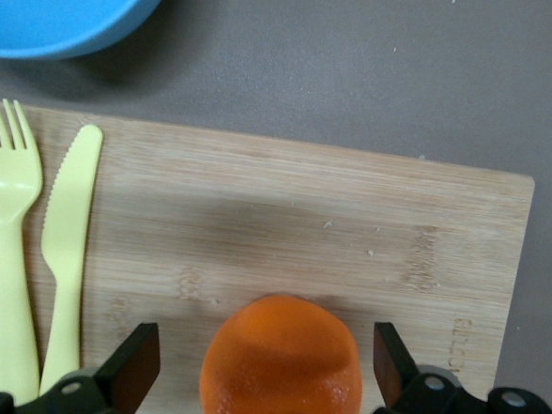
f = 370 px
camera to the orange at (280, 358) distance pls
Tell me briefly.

From the viewpoint of this photo, the orange at (280, 358) is 0.15 m away.

